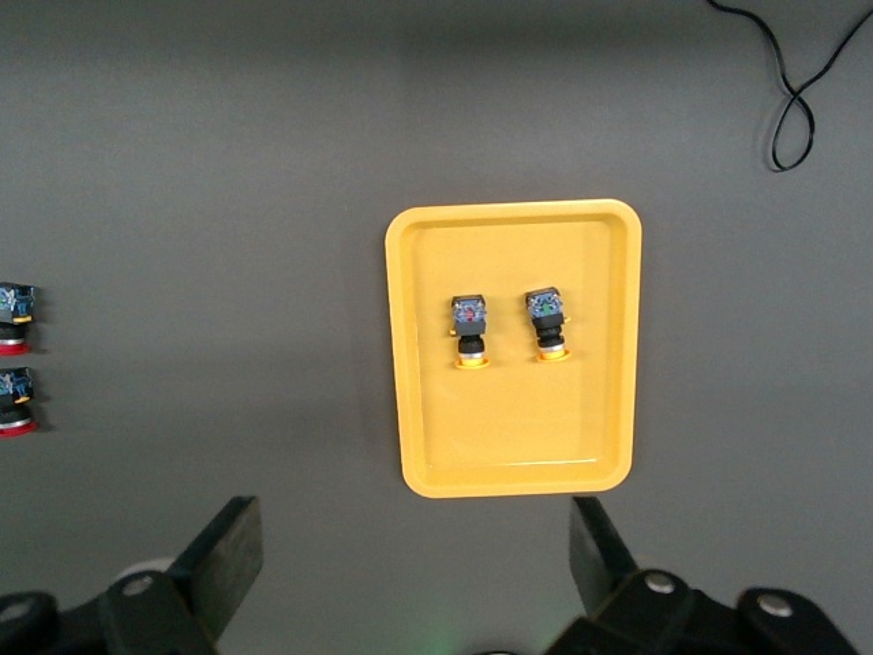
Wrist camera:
will need to grip the yellow tray, how wide is it
Use inches. Digits only.
Answer: 10.5
